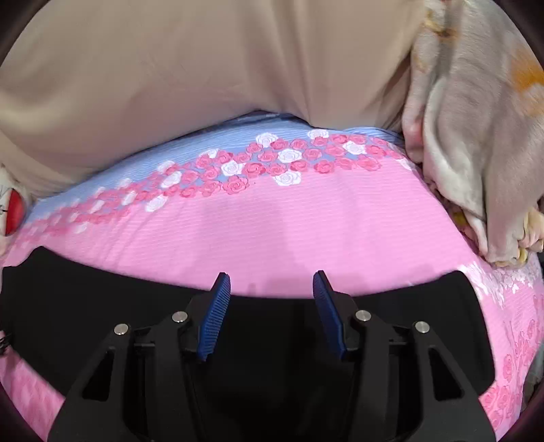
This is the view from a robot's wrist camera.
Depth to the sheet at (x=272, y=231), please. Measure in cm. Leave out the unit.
23.6

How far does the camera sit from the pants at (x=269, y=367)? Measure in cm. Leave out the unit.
13.7

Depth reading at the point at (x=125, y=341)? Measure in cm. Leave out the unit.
5.7

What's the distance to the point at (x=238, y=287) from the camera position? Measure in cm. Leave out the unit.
19.6

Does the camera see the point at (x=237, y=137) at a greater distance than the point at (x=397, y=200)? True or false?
True

